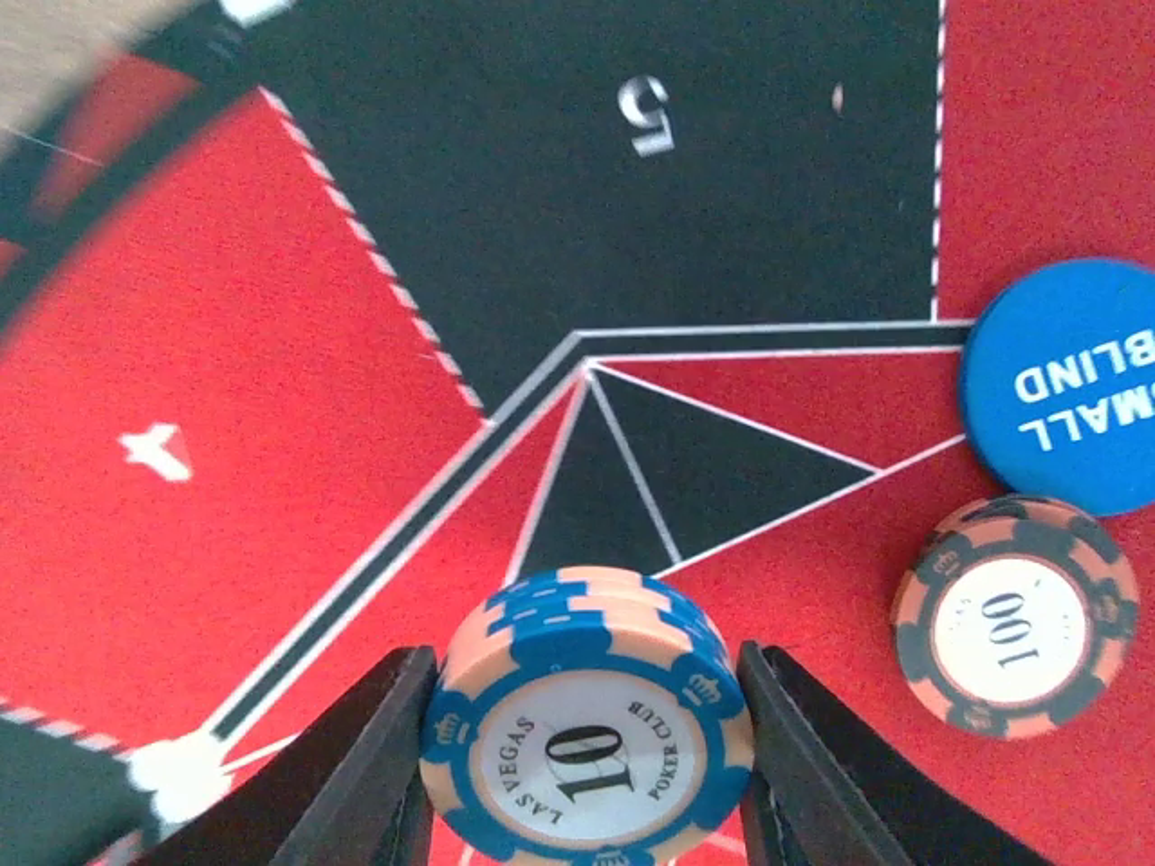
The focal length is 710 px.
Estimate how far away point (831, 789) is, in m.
0.062
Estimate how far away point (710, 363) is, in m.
0.135
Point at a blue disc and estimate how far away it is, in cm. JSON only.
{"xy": [1056, 396], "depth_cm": 13.1}
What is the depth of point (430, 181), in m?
0.136
